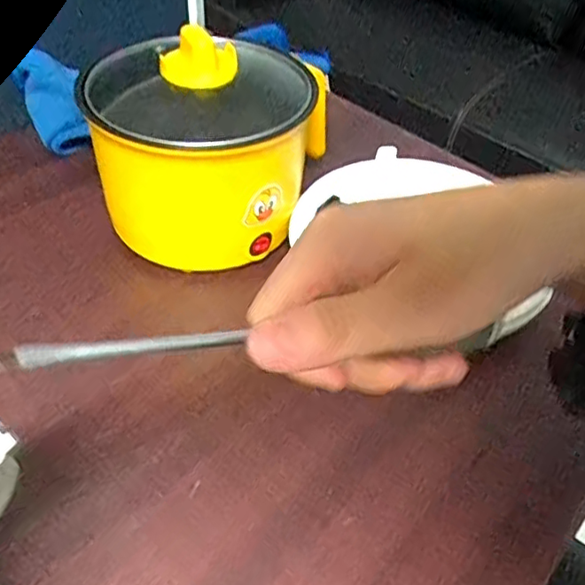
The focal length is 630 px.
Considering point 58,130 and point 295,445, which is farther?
point 58,130

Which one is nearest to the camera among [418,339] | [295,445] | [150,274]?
[418,339]

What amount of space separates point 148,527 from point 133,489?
25 millimetres

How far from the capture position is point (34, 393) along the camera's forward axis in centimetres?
41.0

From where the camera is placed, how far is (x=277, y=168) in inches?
18.11

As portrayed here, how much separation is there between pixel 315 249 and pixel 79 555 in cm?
23.9

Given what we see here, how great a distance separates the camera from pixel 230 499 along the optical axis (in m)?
0.371

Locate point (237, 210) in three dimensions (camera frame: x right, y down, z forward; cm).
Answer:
(-4.1, -6.0, 46.0)

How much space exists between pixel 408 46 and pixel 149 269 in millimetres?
388

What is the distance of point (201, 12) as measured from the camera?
29.38 inches

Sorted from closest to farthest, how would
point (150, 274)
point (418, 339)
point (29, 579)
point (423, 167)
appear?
1. point (418, 339)
2. point (29, 579)
3. point (150, 274)
4. point (423, 167)

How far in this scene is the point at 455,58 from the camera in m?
0.597

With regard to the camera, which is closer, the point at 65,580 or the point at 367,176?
the point at 65,580

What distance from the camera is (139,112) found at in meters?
0.537

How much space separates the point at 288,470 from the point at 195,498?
58 millimetres

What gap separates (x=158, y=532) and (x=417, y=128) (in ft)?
1.861

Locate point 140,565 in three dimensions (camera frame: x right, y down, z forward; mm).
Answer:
(-83, 150, 344)

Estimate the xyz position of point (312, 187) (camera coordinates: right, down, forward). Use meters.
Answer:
(0.019, -0.102, 0.609)

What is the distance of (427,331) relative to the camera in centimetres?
20.0

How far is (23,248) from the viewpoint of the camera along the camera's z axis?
0.521 metres

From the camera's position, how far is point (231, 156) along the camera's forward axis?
0.423 meters

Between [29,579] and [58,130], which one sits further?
[58,130]

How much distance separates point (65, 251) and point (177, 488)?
0.239 meters
